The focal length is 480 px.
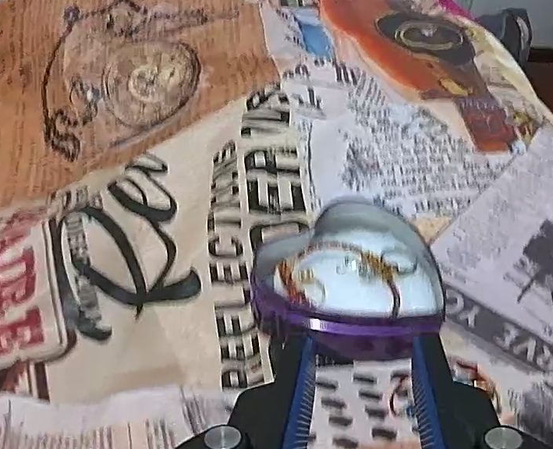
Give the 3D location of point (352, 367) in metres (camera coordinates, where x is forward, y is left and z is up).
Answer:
(0.229, -0.037, -0.071)

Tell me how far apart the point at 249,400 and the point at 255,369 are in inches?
5.99

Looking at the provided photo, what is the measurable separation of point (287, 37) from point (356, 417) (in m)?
0.503

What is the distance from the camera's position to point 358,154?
1.224 ft

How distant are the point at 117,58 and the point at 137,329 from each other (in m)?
0.417

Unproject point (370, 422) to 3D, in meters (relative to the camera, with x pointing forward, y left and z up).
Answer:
(0.203, -0.041, -0.091)

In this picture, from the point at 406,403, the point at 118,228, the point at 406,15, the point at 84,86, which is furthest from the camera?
the point at 406,15

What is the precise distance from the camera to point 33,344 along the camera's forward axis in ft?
0.835

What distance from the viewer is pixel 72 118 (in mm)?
531

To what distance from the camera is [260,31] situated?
23.08 inches

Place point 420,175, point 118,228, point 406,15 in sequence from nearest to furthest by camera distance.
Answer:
point 118,228
point 420,175
point 406,15

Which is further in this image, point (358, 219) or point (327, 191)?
point (327, 191)

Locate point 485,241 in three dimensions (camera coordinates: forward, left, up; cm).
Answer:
(30.0, -13.9, -1.1)

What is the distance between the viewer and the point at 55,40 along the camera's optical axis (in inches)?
21.35

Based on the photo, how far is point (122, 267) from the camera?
306 mm

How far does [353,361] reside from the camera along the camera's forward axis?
232 millimetres

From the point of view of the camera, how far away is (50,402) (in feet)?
0.722

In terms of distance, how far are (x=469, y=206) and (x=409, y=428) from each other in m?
0.185

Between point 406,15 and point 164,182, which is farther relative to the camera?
point 406,15

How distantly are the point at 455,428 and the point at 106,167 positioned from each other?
1.619 feet

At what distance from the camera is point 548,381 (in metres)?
0.207

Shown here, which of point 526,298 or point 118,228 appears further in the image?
point 118,228

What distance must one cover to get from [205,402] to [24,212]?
11.99 inches
